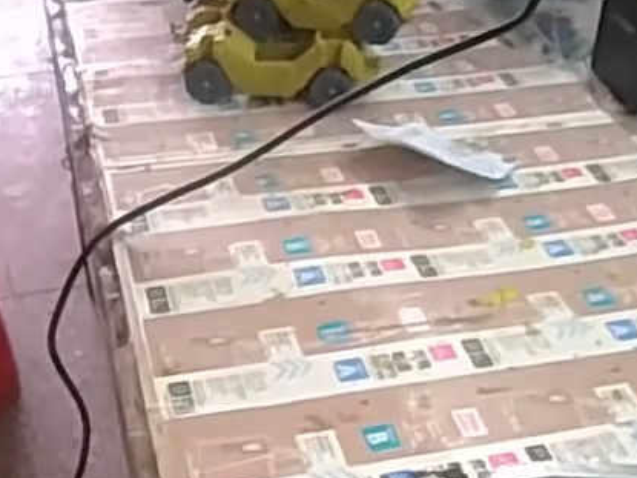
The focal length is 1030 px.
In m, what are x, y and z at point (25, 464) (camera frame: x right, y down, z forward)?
(-0.419, 0.322, 1.472)

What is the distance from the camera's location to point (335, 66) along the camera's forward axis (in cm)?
90.1

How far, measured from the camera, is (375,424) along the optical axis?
0.606 m

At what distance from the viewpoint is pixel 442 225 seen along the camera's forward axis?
0.779m

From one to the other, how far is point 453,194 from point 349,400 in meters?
0.251

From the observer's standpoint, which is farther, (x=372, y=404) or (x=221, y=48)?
(x=221, y=48)

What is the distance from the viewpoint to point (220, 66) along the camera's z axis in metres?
0.906

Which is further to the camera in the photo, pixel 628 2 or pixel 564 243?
pixel 628 2

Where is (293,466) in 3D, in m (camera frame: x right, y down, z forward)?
(-0.014, 0.126, 0.575)

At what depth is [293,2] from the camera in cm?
90.9

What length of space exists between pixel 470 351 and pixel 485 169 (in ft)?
0.687

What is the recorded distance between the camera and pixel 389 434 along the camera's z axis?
0.601 meters

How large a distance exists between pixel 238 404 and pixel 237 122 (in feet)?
1.119

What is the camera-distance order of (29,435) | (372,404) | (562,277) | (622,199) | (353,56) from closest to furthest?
(372,404), (562,277), (622,199), (353,56), (29,435)

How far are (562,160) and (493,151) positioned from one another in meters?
0.061

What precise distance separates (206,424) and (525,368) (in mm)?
205

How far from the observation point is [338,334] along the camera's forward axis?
2.181 feet

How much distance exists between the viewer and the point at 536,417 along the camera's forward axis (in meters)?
0.615

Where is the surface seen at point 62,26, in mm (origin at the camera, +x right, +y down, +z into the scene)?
(-270, -223, 1073)

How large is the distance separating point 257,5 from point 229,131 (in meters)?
0.132

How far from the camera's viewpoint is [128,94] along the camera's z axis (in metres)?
0.927

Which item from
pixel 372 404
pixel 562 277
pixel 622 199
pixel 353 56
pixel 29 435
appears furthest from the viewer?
pixel 29 435

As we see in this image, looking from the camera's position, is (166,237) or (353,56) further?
(353,56)
